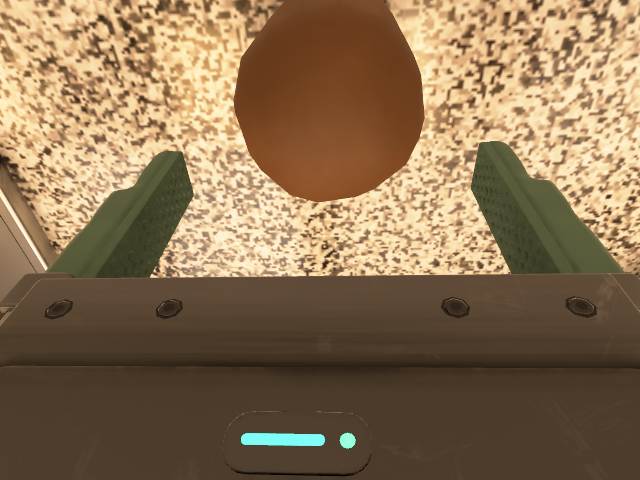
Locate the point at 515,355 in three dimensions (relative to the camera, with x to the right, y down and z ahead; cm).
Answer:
(3.0, 1.8, 6.3)

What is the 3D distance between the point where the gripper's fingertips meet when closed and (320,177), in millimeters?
23

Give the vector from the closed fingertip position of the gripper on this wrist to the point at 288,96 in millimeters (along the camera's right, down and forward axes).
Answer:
(-16, -29, 2)

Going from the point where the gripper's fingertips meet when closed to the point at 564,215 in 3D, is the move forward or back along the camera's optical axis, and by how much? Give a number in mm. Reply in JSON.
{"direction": "back", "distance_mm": 49}

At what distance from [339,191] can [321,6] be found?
7.8 centimetres

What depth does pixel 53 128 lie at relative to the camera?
0.366 m

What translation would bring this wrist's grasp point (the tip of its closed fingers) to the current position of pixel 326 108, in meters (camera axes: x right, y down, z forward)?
(-0.001, -0.024, 0.002)

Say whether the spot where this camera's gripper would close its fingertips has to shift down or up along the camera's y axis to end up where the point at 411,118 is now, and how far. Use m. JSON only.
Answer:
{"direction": "up", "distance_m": 0.025}

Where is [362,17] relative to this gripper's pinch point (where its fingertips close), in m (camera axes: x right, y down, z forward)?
(0.014, -0.063, 0.007)

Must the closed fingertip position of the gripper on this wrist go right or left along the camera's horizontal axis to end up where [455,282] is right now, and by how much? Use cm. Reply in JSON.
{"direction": "right", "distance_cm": 2.2}

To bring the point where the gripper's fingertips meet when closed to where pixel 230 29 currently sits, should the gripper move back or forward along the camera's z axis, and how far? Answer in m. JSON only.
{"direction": "forward", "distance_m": 0.149}

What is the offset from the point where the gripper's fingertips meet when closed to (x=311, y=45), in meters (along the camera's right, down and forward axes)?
(-0.007, -0.048, 0.000)

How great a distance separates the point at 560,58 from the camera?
1.027 feet

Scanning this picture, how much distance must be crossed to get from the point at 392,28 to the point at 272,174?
0.270ft

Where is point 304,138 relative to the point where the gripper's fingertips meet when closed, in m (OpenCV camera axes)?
(-0.010, -0.014, 0.009)

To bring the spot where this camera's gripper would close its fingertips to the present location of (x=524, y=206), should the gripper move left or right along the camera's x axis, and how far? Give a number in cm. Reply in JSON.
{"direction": "right", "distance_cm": 5.5}

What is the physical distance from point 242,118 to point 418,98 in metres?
0.078

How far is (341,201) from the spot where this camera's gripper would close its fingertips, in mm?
239

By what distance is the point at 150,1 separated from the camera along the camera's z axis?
301mm

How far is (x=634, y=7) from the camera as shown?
11.44 inches
